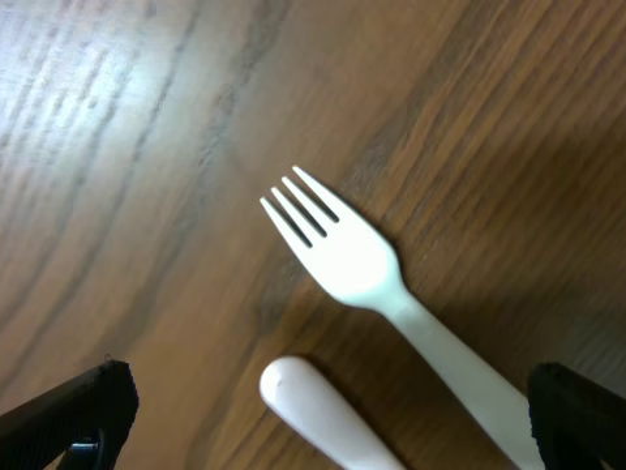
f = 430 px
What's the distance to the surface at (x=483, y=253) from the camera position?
The surface at (x=483, y=253) appears at a camera distance of 153 millimeters.
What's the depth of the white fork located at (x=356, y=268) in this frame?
The camera sees the white fork located at (x=356, y=268) at a depth of 145 millimeters.
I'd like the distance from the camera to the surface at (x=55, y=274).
The surface at (x=55, y=274) has a depth from the camera of 154 millimeters.
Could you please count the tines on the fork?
The fork has four tines.
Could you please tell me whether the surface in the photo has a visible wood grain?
Yes, it does.
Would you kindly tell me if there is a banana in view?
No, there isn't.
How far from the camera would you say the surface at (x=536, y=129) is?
The depth of the surface at (x=536, y=129) is 143 millimeters.
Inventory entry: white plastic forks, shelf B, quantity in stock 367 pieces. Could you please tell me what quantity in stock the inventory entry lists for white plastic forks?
The entry lists 367 pieces in stock.
